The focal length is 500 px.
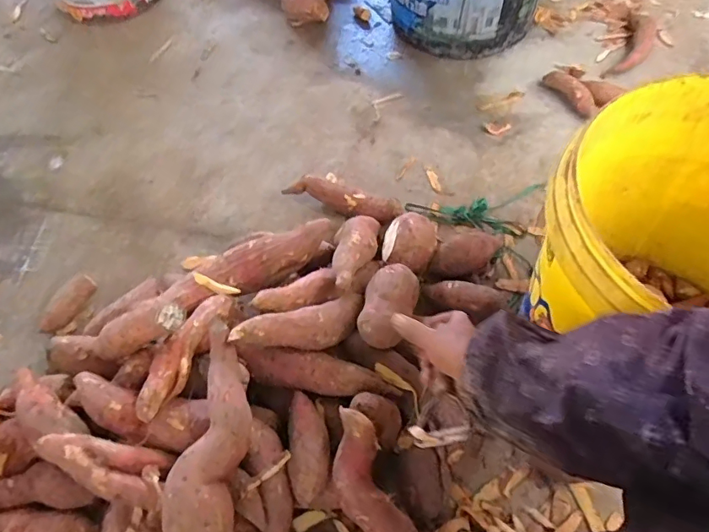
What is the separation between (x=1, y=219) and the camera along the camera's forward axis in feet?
2.913

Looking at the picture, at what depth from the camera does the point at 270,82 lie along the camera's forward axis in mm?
1040

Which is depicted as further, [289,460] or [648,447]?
[289,460]

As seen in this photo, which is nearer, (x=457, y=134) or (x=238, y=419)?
(x=238, y=419)

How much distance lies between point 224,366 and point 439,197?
0.494m

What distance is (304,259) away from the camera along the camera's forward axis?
27.59 inches

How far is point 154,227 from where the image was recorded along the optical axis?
859mm

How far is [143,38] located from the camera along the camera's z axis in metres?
1.201

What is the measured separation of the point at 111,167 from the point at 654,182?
897 mm

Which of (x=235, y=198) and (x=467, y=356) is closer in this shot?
(x=467, y=356)

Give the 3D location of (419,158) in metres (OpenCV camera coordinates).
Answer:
(0.118, -0.196, 0.912)

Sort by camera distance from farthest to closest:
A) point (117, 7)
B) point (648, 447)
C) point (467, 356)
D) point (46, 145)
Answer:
point (117, 7) → point (46, 145) → point (467, 356) → point (648, 447)

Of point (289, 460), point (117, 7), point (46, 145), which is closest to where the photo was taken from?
point (289, 460)

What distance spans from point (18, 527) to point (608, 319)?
0.684m

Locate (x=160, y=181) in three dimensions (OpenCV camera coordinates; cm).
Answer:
(-35.3, -15.3, 91.2)

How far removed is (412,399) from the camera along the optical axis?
2.022 feet

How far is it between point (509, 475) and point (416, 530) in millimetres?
145

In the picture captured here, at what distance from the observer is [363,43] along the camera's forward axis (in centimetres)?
109.4

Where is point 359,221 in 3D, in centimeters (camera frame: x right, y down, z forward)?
(0.7, -6.8, 76.3)

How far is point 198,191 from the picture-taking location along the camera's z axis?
90.0 cm

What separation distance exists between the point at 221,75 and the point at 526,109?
2.009 ft

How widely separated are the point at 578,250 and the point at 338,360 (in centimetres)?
31.9

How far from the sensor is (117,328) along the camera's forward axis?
58.2cm
